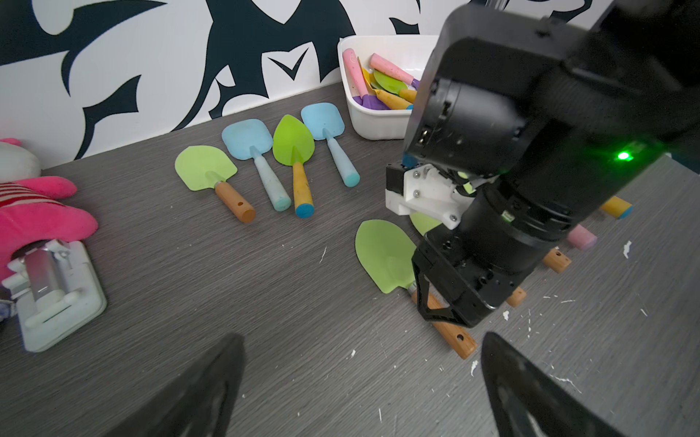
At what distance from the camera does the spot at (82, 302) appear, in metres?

0.262 m

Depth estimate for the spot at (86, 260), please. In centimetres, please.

29.4 cm

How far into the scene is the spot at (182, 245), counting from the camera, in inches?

12.6 in

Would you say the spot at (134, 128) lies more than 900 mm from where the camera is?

no

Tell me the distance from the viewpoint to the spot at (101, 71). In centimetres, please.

35.8 cm

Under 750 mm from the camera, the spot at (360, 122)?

yes

